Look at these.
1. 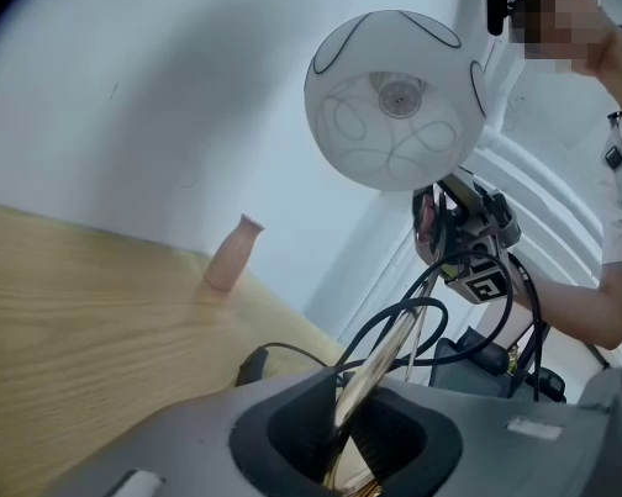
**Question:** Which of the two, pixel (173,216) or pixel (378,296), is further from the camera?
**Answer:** pixel (378,296)

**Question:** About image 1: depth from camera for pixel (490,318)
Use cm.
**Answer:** 96.8

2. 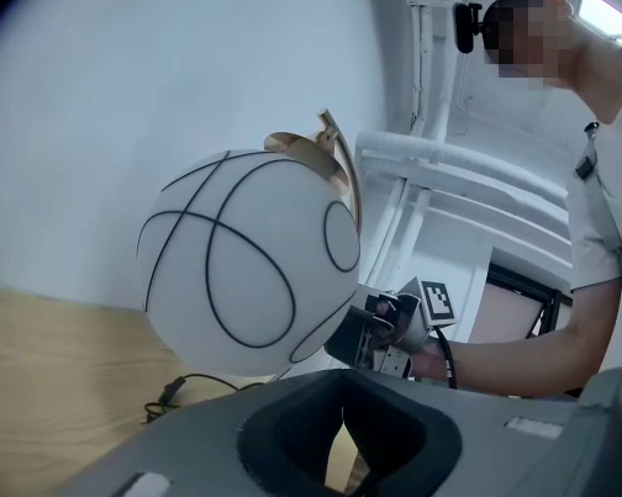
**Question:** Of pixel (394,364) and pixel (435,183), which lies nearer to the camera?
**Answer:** pixel (394,364)

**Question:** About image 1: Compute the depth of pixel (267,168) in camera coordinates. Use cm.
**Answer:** 43.6

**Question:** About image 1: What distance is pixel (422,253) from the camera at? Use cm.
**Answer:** 19.2

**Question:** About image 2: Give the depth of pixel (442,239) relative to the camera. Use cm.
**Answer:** 121.5

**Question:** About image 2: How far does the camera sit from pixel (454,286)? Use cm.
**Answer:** 106.9

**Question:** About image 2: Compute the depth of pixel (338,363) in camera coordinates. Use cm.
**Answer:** 100.8

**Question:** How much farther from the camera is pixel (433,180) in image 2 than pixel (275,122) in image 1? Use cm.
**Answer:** 72.3

